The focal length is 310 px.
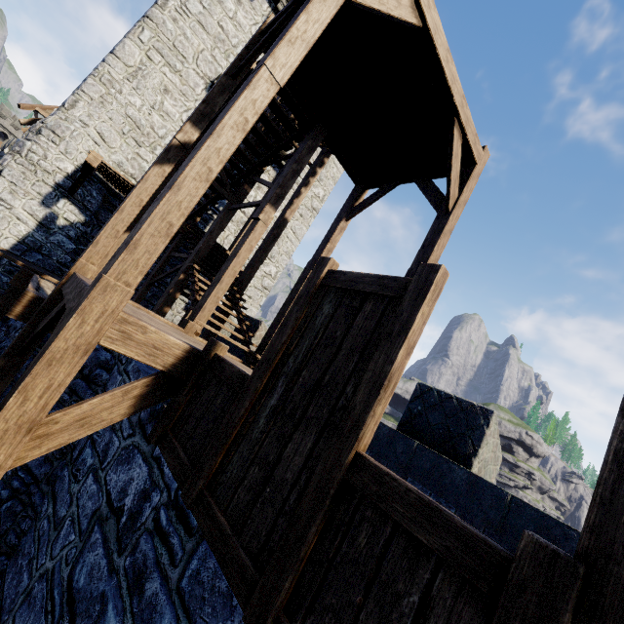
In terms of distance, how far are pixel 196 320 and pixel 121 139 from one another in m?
8.52

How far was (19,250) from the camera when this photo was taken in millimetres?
9000

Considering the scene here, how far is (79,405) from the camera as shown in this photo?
270 centimetres

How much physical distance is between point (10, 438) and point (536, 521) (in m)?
5.34

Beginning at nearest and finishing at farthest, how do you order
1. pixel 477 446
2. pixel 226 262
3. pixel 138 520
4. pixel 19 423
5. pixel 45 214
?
pixel 19 423
pixel 138 520
pixel 477 446
pixel 226 262
pixel 45 214

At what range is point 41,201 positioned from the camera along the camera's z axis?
9195mm

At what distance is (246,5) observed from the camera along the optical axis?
12461 millimetres

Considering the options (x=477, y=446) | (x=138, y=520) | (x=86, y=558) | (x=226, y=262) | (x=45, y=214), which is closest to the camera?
(x=138, y=520)

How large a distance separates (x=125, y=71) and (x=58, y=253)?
6472mm

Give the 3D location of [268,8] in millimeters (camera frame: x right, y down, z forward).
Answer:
(-1813, -12693, 13039)

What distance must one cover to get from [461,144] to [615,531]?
648cm

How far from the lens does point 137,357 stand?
283cm

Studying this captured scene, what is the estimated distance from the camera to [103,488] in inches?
129

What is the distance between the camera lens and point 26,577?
131 inches

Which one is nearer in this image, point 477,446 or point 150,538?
point 150,538

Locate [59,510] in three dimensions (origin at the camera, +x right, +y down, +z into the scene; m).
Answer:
(-2.96, 2.33, 3.66)

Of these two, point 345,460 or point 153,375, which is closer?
point 345,460

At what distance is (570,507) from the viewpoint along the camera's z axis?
78.4 metres

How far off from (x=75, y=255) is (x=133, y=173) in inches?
138

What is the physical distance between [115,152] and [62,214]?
268 centimetres

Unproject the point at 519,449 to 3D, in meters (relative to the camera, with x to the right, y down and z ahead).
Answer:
(48.23, 32.11, 72.62)

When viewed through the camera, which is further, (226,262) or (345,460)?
(226,262)

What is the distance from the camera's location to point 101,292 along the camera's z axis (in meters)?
2.58
